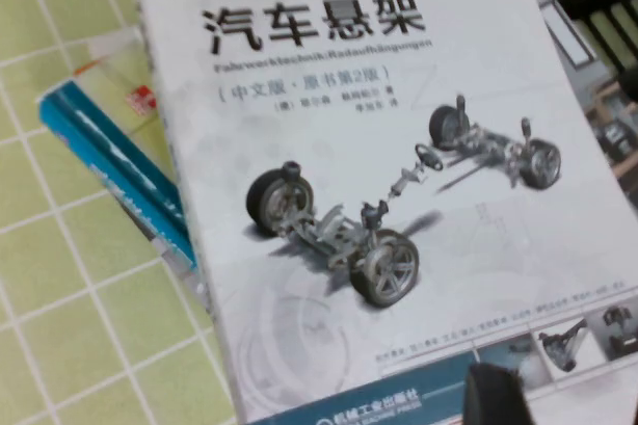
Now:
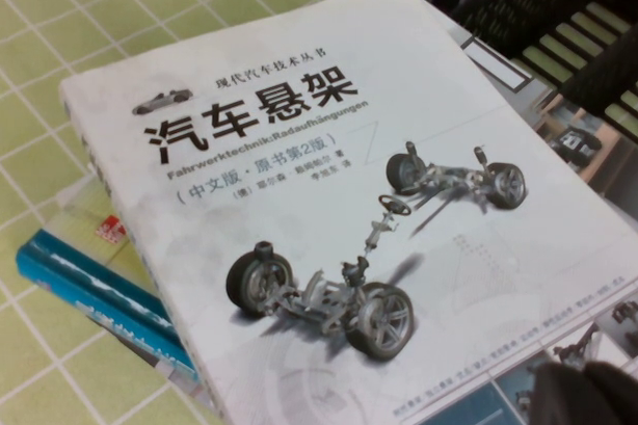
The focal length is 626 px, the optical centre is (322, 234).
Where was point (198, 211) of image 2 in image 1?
[237, 113]
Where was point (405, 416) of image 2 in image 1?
[386, 363]
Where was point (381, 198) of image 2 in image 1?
[417, 147]
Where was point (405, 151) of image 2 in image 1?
[454, 104]
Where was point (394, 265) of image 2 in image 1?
[412, 217]
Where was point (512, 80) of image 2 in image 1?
[577, 55]
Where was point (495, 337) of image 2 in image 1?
[488, 310]
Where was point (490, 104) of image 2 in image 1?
[550, 73]
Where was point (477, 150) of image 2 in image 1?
[524, 121]
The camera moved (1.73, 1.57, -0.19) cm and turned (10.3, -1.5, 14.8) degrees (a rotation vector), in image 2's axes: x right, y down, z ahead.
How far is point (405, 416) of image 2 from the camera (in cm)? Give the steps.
Match in image 1: (386, 363)
Lens distortion: small
With the camera's turn undone = (386, 363) rotated by (-10.3, 1.5, -14.8) degrees = (454, 461)
Shift in x = 454 - 405 = 49 px
Pixels from centre = 454 - 322 = 132 px
Depth = (focal length · move right - pixels from centre · move ahead) / shift = (626 · 1.73 - 132 · (-0.19)) / 49 = (1082.98 - (-25.08)) / 49 = 1108.06 / 49 = 22.6 cm
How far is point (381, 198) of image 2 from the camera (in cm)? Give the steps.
Match in image 1: (417, 147)
Lens distortion: small
With the camera's turn undone = (417, 147) rotated by (-10.3, 1.5, -14.8) degrees = (422, 235)
Shift in x = 422 - 381 = 41 px
Pixels from centre = 422 - 322 = 100 px
Depth = (focal length · move right - pixels from centre · move ahead) / shift = (626 · 1.73 - 100 · (-0.19)) / 41 = (1082.98 - (-19)) / 41 = 1101.98 / 41 = 26.9 cm
